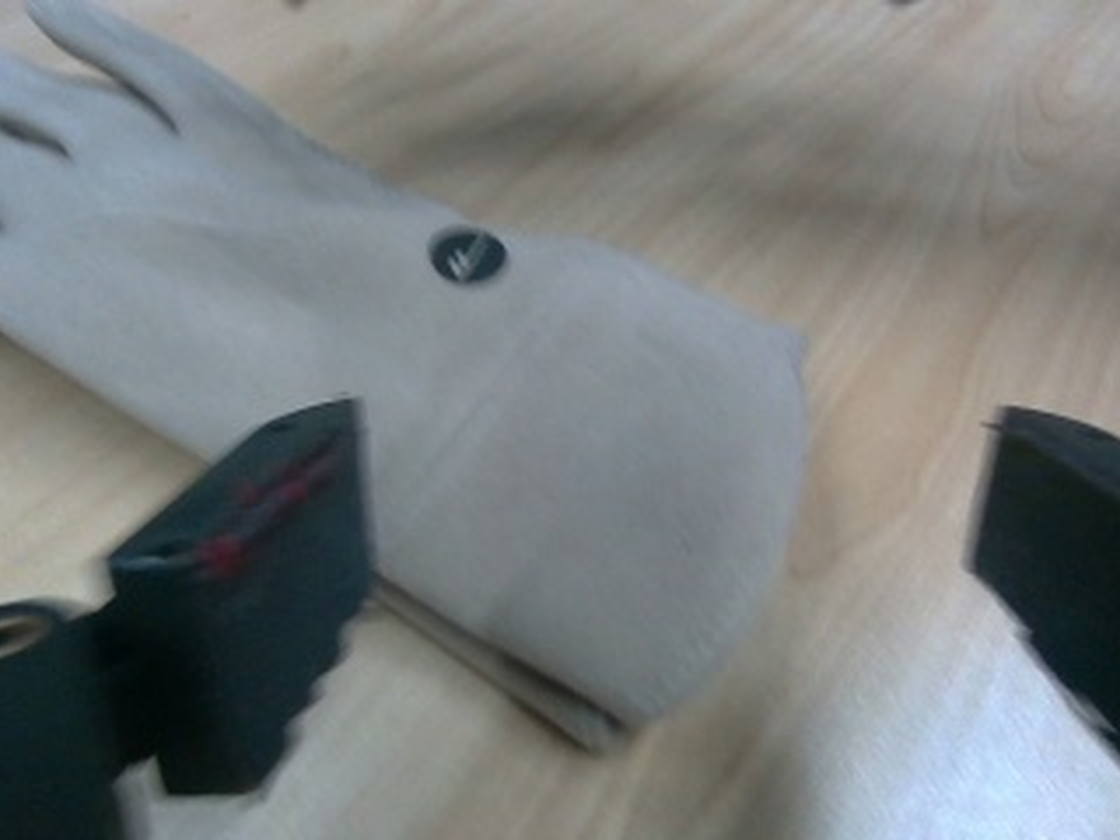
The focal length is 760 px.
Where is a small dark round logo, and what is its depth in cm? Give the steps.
Location: (467, 257)
Edge pixels: (432, 255), (505, 255)
Size in pixels = 505 − 432 = 73 px
Actual size ≈ 1.6 cm
Distance = focal length × actual size ÷ size in pixels = 760 × 1.6 ÷ 73 = 16.7 cm
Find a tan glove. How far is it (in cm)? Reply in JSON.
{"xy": [439, 404], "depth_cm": 14.3}
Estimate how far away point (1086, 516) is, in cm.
7.6
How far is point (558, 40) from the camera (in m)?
0.282
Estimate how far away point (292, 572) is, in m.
0.074
